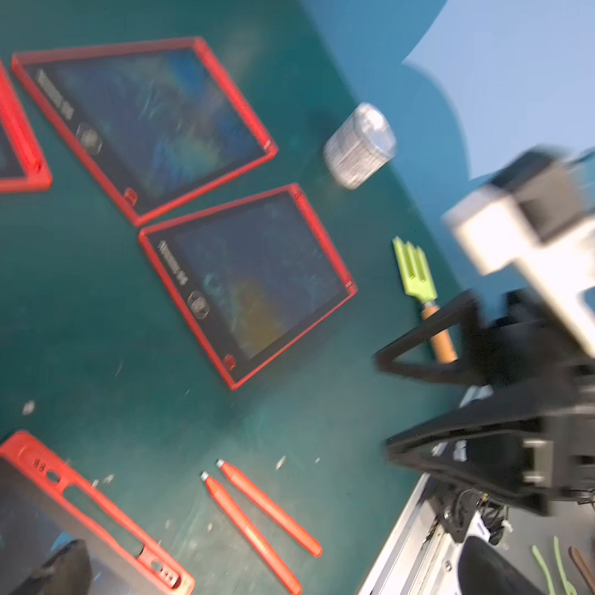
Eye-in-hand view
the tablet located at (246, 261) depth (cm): 35.1
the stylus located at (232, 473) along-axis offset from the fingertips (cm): 14.3
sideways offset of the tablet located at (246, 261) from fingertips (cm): 2.7 to the left
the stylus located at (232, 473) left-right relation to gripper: left
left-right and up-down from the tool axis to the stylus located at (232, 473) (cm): 3.2 to the left / 12.6 down
